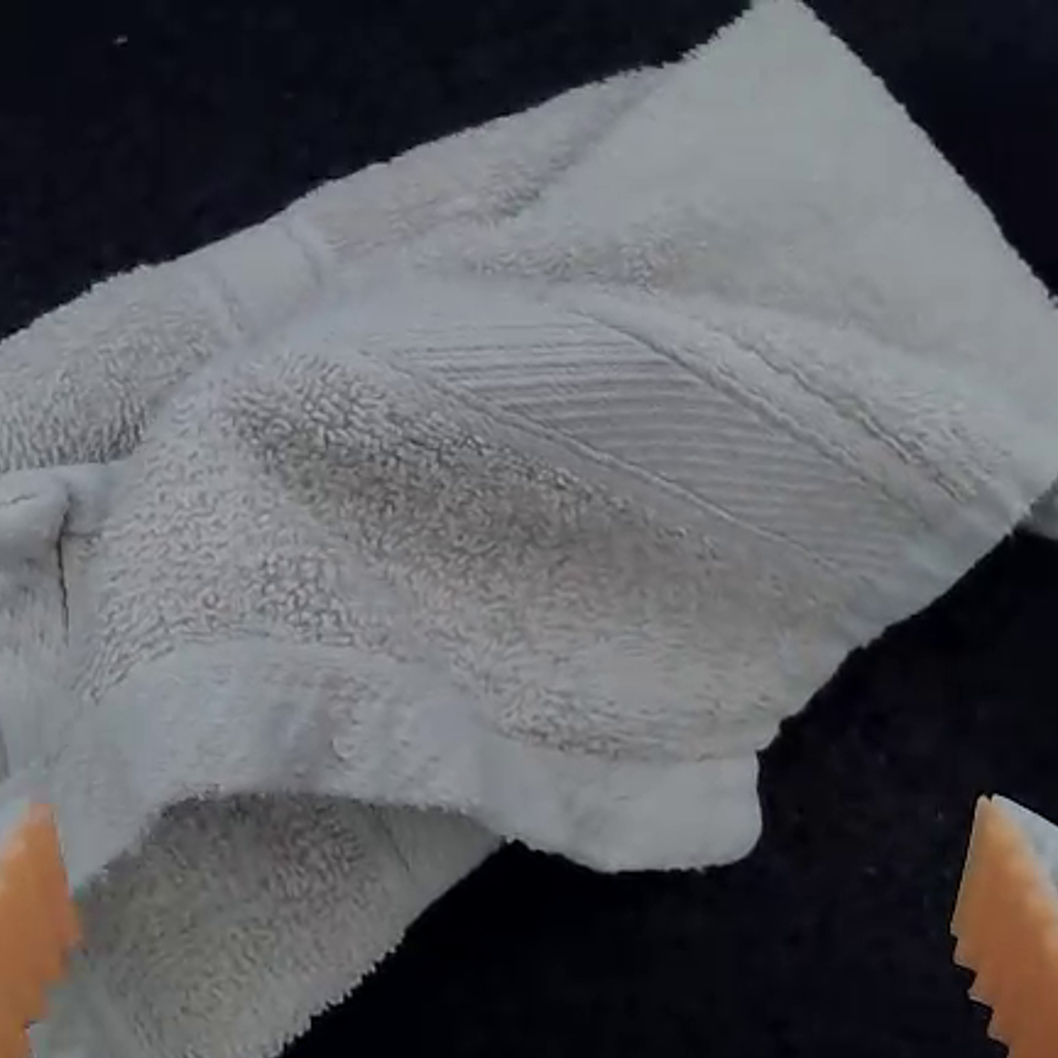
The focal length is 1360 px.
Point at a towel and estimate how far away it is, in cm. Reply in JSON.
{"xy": [486, 515], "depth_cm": 17.9}
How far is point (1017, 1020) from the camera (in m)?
0.10
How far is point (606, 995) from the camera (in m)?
0.22
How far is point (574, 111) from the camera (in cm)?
24.6
